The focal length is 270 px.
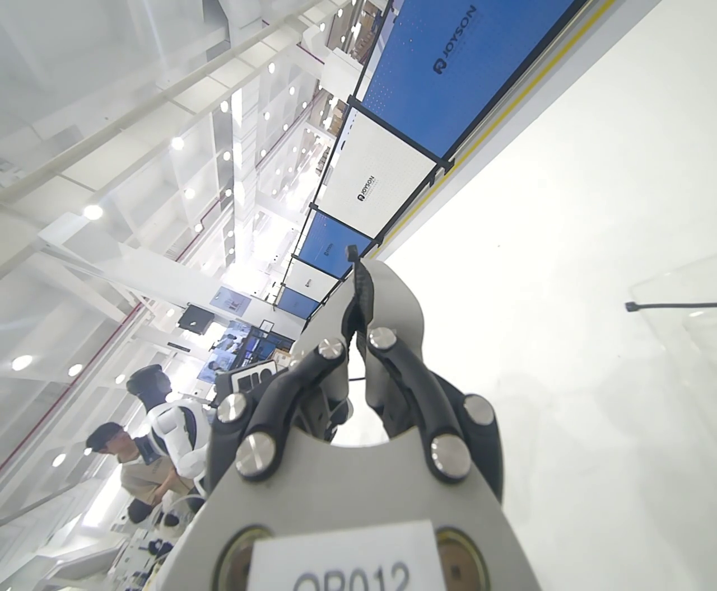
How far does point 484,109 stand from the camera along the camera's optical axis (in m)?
2.061

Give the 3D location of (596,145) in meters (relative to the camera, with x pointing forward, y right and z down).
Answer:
(0.270, 0.248, -0.145)

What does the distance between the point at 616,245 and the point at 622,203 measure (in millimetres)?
42

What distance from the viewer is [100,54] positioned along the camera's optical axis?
4755mm

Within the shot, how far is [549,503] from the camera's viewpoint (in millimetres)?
169

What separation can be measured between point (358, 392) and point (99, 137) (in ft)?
24.825

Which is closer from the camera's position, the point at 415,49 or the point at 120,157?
the point at 415,49

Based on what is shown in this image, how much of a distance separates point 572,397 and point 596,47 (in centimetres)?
196.3

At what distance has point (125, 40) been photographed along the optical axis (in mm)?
4967

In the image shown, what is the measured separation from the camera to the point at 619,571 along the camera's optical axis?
0.129 meters

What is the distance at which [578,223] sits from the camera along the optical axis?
248 mm

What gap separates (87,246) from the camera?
15.548ft

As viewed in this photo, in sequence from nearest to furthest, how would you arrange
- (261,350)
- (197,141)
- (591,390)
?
(591,390) → (261,350) → (197,141)

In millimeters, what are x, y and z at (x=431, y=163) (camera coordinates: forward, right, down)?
(2524, 689, -1187)

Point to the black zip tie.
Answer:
(350,252)

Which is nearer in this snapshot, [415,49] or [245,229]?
[415,49]

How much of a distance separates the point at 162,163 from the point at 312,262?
5146 millimetres

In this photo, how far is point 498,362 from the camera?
10.14 inches
